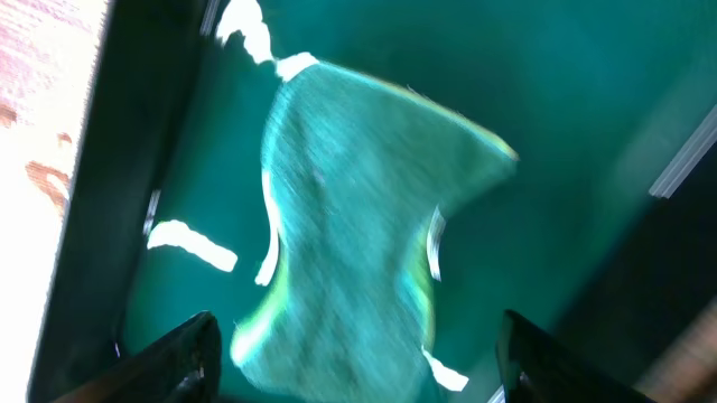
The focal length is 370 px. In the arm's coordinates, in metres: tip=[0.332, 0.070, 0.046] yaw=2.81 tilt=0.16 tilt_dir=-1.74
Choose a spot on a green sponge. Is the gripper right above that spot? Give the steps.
Green sponge: at (376, 158)
Going straight down, the gripper lands at: (357, 285)
Gap right in the image ≈ 0.006 m
Gap up in the image ≈ 0.042 m
Image right, in the arm's axes = (cos(yaw), sin(yaw)) = (cos(2.81), sin(2.81)) = (-0.946, 0.326)
Image up, in the arm's axes = (-sin(yaw), cos(yaw)) = (-0.326, -0.946)
Move = gap right × image right + gap up × image up = 0.006 × (-0.946, 0.326) + 0.042 × (-0.326, -0.946) = (-0.019, -0.038) m
Goal = tip + move = (0.332, 0.070) + (-0.019, -0.038) = (0.313, 0.032) m
Distance to move = √((-0.019)² + (-0.038)²) = 0.042 m
Lined up (within 0.02 m)? 0.042 ≥ 0.02, so no
